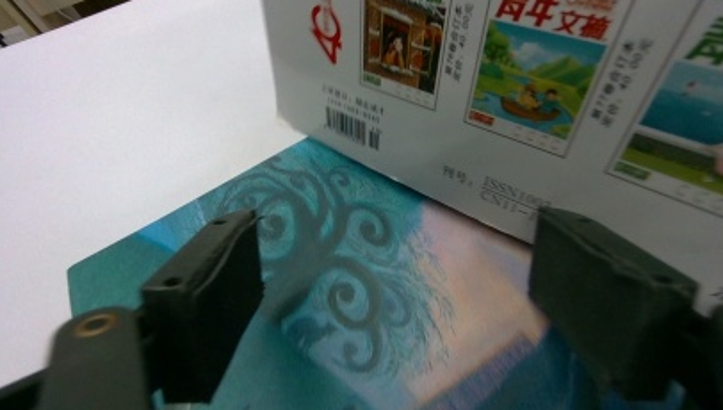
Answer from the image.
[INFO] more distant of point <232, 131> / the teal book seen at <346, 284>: point <232, 131>
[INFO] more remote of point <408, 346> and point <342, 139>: point <342, 139>
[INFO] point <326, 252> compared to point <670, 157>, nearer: point <670, 157>
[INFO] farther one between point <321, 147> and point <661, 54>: point <321, 147>
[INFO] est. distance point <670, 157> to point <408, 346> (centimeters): 9.7
